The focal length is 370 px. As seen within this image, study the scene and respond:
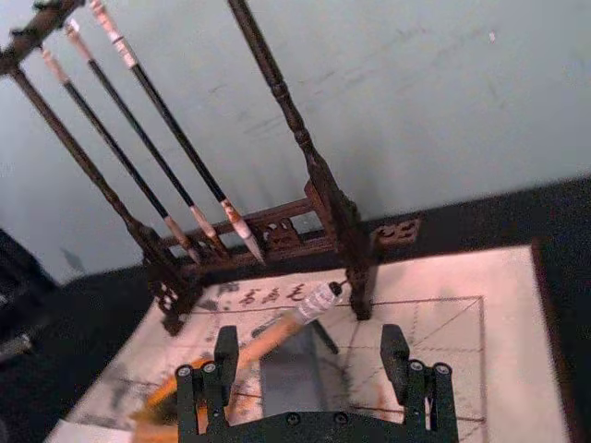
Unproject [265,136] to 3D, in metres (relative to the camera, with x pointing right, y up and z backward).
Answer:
(-0.034, 0.104, -0.441)

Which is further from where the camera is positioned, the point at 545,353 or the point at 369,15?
the point at 369,15

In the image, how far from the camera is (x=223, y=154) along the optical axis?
1.582 ft

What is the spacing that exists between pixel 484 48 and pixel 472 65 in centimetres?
1.6

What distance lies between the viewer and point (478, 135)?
353mm

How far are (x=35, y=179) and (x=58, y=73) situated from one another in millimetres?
450

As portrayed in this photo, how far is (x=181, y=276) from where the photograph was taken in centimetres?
45.5

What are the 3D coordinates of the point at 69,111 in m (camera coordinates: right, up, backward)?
(-0.323, 0.160, -0.521)

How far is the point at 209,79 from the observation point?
0.420 m

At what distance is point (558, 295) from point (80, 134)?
2.017 ft

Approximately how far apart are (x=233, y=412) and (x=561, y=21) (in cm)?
41.6

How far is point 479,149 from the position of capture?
0.361 meters

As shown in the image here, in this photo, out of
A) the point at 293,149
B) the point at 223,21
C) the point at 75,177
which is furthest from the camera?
the point at 75,177

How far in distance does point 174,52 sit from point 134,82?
0.079m

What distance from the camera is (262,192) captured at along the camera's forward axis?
0.499 meters

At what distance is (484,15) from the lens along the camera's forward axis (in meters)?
0.295

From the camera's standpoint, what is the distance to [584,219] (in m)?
0.299

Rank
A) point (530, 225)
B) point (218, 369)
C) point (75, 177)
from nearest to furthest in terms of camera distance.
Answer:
point (218, 369), point (530, 225), point (75, 177)

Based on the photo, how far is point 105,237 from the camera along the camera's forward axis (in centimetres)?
71.7

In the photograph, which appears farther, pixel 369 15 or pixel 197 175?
pixel 197 175

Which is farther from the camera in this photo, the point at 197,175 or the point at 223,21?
the point at 197,175

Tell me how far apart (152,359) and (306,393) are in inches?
11.43

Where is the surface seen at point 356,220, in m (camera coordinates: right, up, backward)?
(0.062, 0.002, -0.356)
